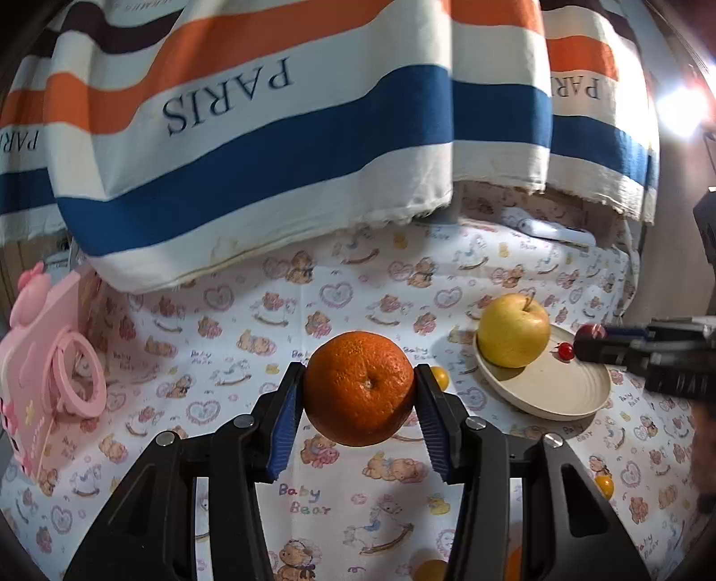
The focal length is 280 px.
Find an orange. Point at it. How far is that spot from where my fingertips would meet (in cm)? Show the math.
Where the fingertips would meet: pixel (355, 369), depth ≈ 13.1 cm
Orange: pixel (359, 387), depth ≈ 9.8 cm
Ahead = object depth - fingertip depth = 9.8 - 13.1 = -3.3 cm
Right of the fingertips ≈ 0.1 cm
Down from the fingertips ≈ -0.2 cm
Straight-line distance = √(ahead² + right² + down²) = √((-3.3)² + 0.1² + (-0.2)²) = 3.3 cm
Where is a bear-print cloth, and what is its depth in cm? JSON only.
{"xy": [232, 321], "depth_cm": 29.4}
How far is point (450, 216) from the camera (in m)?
0.306
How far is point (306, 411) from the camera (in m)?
0.105
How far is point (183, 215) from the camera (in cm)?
19.8
